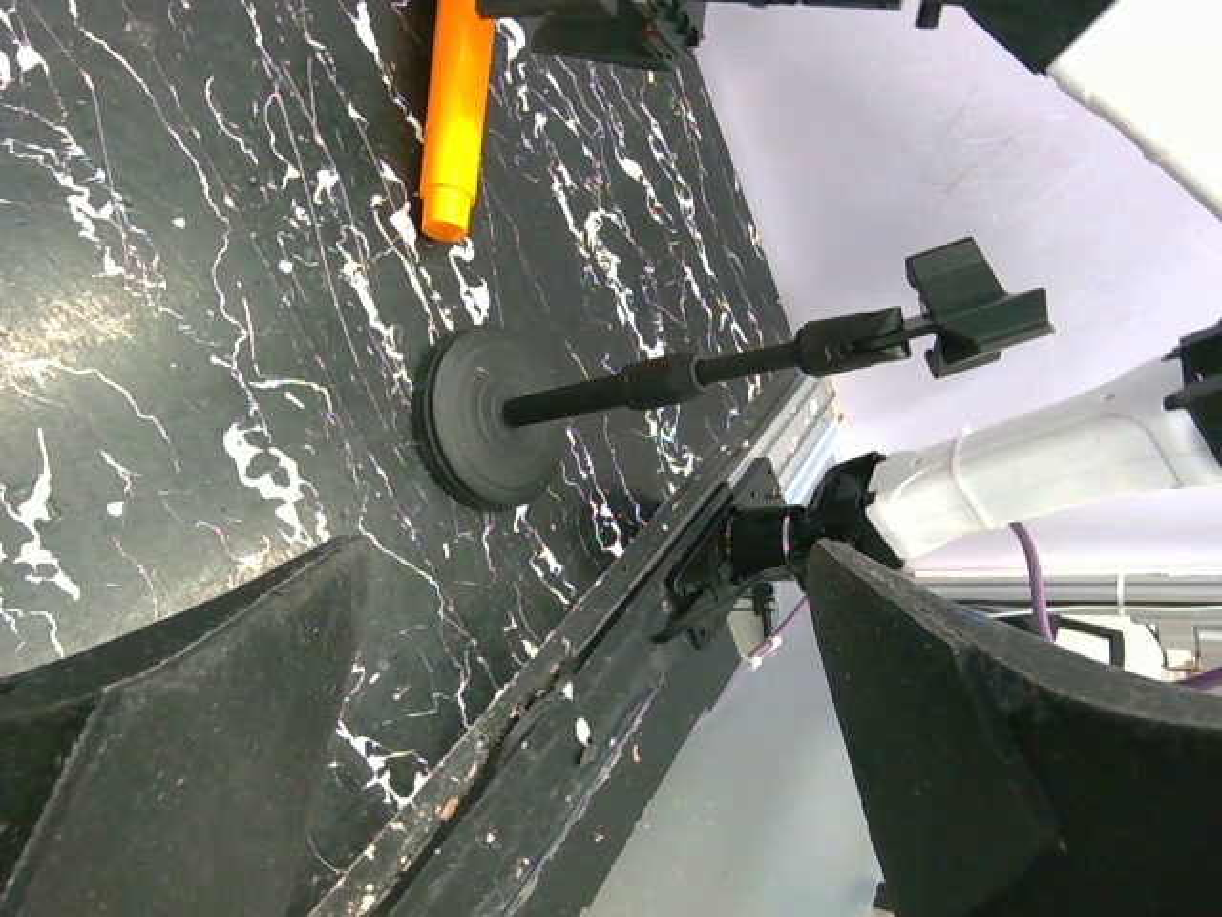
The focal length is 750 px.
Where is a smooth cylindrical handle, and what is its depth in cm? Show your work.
Pixel: (464, 39)
Endpoints: (428, 118), (483, 123)
Size in pixels = √((483 − 428)² + (123 − 118)²) = 55 px
Actual size ≈ 3.0 cm
Distance = focal length × actual size / size in pixels = 750 × 3.0 / 55 = 40.9 cm
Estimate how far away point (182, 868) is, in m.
0.082
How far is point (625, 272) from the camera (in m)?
0.570
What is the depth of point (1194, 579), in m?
0.718
